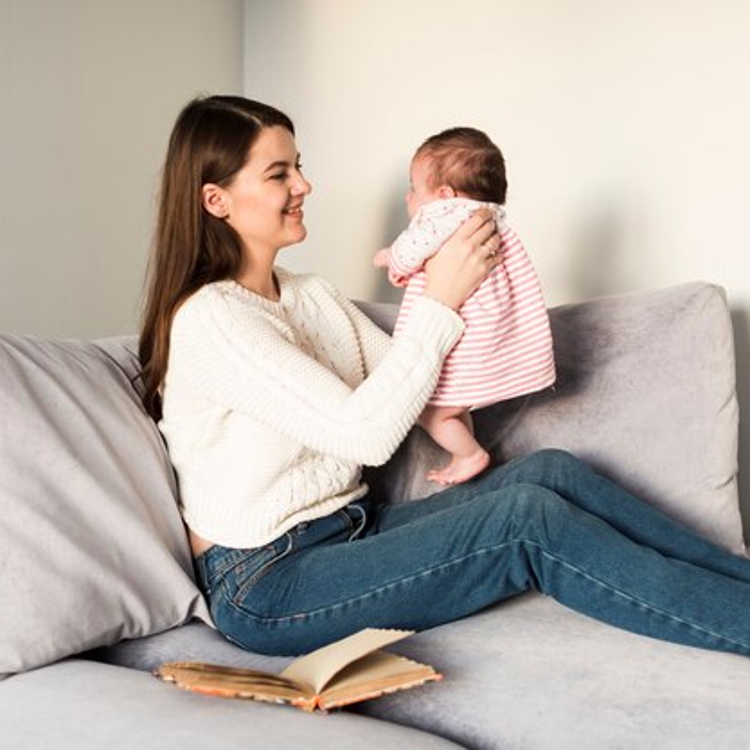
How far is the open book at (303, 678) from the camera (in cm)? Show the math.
Edges: (157, 676), (413, 633)
Real size ≈ 30.6 cm
Apparent size = √((413 − 157)² + (676 − 633)²) = 260 px
Focal length ≈ 1070 px
Distance = focal length × real size / apparent size = 1070 × 30.6 / 260 = 125.9 cm
